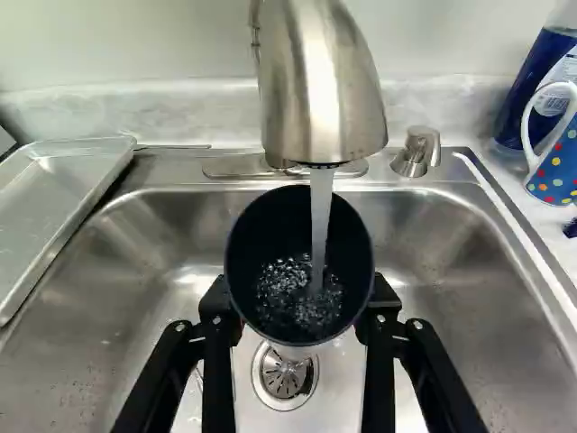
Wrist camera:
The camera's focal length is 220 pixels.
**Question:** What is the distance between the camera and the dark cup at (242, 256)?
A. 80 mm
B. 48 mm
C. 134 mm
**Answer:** C

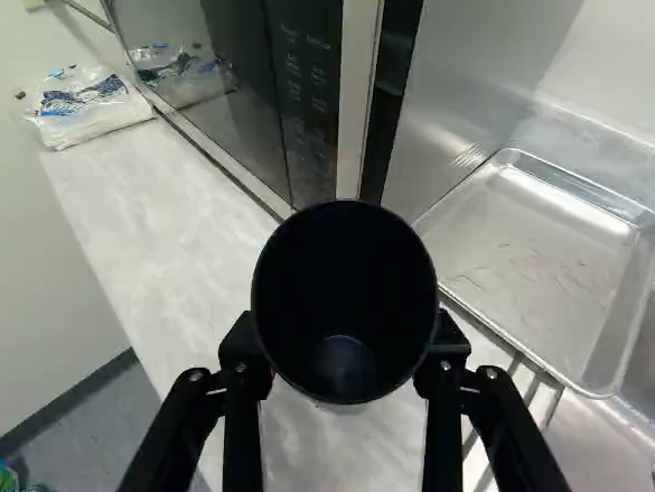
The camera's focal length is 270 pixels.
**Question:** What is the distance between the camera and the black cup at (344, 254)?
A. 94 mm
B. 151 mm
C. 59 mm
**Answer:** B

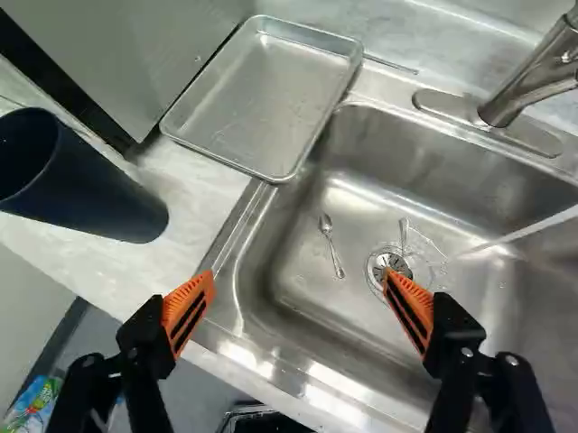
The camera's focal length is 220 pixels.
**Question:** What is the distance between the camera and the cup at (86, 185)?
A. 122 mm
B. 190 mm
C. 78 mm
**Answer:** B

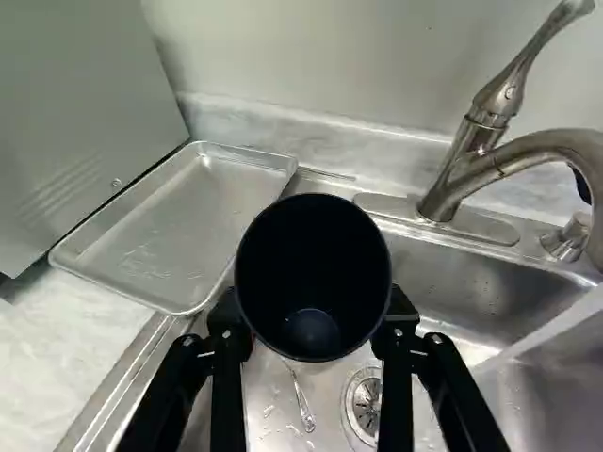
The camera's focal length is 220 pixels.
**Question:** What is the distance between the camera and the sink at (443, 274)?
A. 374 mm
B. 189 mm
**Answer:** A

